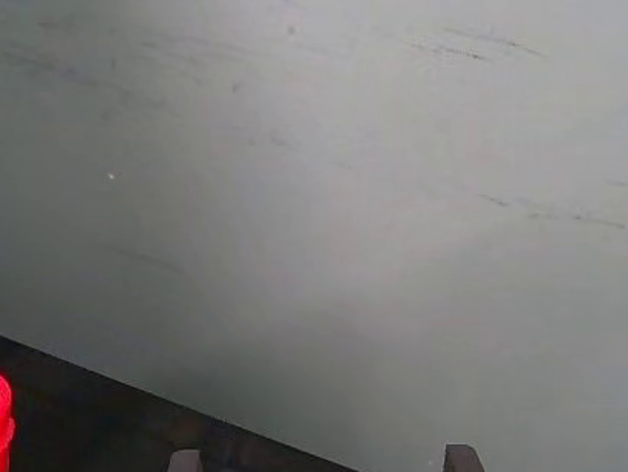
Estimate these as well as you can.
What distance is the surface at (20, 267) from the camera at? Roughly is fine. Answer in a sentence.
Relative to the camera, the surface at (20, 267) sits at a depth of 77 cm.

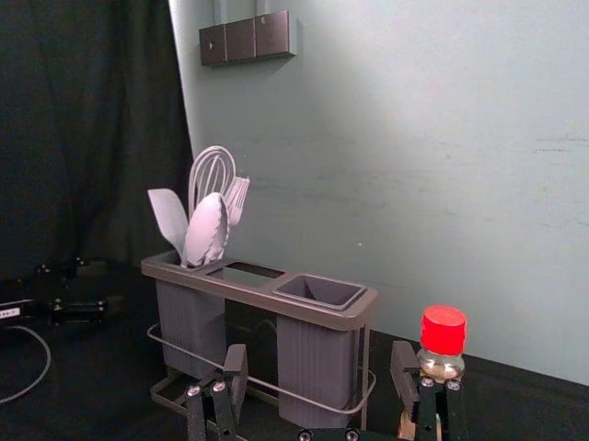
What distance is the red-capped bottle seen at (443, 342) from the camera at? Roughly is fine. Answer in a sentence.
Relative to the camera, the red-capped bottle seen at (443, 342) sits at a depth of 25 cm.

